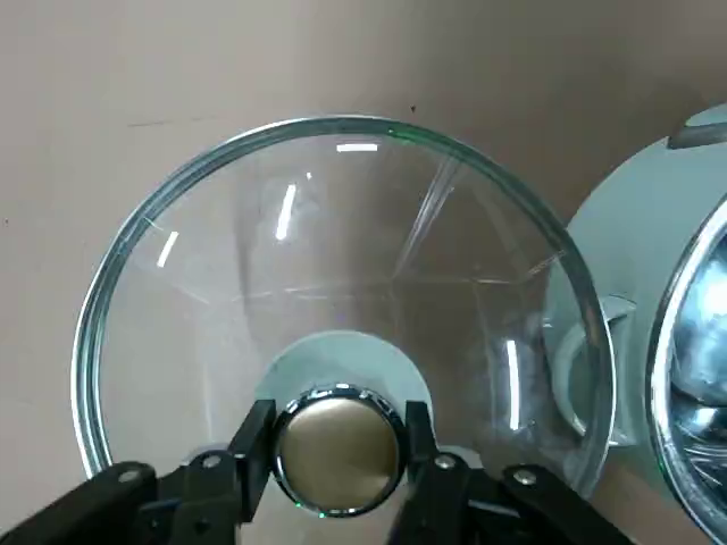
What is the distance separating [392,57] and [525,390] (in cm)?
23.4

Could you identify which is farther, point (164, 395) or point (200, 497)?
point (164, 395)

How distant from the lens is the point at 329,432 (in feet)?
0.425

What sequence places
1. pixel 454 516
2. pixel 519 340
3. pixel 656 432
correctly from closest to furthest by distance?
pixel 454 516 → pixel 656 432 → pixel 519 340

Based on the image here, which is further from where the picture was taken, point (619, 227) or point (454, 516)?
point (619, 227)

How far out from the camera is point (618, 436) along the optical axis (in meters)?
0.216

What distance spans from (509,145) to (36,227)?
1.128 ft

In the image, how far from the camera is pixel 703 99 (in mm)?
309

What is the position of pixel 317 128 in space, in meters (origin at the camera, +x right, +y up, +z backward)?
(-0.021, 0.065, -0.191)

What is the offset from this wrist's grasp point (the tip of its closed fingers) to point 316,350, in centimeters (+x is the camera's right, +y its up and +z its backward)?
(-0.9, 2.6, 0.3)

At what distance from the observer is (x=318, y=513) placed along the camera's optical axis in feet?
0.425

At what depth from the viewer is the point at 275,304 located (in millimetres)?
307

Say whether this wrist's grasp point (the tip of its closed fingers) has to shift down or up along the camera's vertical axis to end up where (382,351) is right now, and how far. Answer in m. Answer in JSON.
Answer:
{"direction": "up", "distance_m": 0.025}

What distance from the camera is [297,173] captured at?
0.281 meters

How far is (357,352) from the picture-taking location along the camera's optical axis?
15.4 centimetres

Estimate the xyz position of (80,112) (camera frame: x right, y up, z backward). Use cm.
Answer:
(-19.9, 11.6, -30.4)

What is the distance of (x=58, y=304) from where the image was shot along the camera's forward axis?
323 mm

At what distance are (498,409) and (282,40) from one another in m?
0.282

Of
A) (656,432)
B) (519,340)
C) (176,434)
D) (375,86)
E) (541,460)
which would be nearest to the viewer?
(656,432)

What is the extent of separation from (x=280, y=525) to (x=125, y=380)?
0.167m

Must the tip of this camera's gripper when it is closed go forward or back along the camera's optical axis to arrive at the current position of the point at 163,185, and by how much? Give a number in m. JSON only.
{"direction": "forward", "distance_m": 0.028}

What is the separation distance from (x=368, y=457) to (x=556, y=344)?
13.5cm

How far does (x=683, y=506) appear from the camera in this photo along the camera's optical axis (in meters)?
0.208

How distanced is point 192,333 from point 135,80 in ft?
0.593

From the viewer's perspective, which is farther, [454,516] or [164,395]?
[164,395]

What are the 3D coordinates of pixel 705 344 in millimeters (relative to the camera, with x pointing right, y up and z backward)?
(225, -43, -288)

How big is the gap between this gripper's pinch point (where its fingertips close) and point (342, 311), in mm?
150
